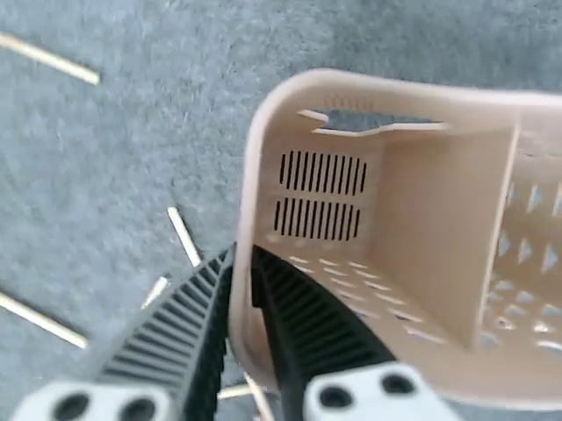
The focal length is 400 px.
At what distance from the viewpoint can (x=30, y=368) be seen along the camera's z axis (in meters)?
0.245

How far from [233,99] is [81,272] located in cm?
14.1

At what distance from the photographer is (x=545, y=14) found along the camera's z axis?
25.7cm

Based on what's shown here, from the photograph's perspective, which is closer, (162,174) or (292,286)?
(292,286)

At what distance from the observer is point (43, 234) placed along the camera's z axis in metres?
0.241

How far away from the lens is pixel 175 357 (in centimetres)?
8.4

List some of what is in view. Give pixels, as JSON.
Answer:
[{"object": "basket", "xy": [421, 202]}]

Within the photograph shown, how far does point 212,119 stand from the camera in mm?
245

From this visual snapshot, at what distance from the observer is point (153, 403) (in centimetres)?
7.0

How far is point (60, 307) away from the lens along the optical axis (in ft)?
0.801

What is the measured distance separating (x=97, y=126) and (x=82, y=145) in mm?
15

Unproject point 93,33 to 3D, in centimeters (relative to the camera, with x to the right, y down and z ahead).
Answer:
(-11.1, -10.7, 23.7)

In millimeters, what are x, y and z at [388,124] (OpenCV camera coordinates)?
(69, -56, 252)

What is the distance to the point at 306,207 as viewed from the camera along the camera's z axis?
25.2cm

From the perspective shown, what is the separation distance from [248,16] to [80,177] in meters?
0.142

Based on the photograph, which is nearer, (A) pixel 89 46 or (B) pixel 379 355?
(B) pixel 379 355

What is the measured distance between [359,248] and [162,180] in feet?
0.428
